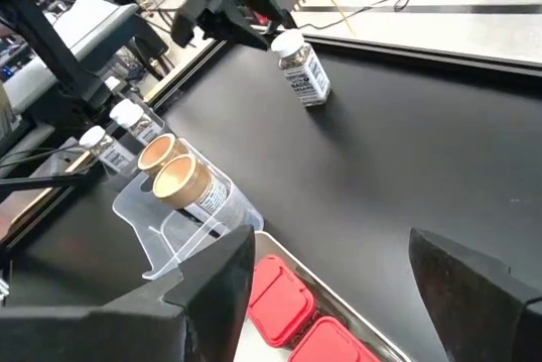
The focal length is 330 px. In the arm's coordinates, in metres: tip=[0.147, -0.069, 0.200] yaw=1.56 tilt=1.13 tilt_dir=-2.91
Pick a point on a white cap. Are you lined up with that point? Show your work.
White cap: pixel (287, 42)
Going straight down, the gripper lands: below the picture
Gap right in the picture ≈ -0.081 m
Gap up in the picture ≈ 0.372 m
Picture right, in the arm's axes = (cos(yaw), sin(yaw)) = (cos(1.56), sin(1.56)) = (0.011, 1.000)
Picture up, in the arm's axes = (-sin(yaw), cos(yaw)) = (-1.000, 0.011)
Move = gap right * picture right + gap up * picture up = -0.081 * (0.011, 1.000) + 0.372 * (-1.000, 0.011) = (-0.373, -0.077) m
Goal = tip + move = (0.147, -0.069) + (-0.373, -0.077) = (-0.226, -0.146) m
Length of the move = sqrt((-0.373)^2 + (-0.077)^2) = 0.381 m
Lined up (within 0.02 m)? 0.381 >= 0.02, so no
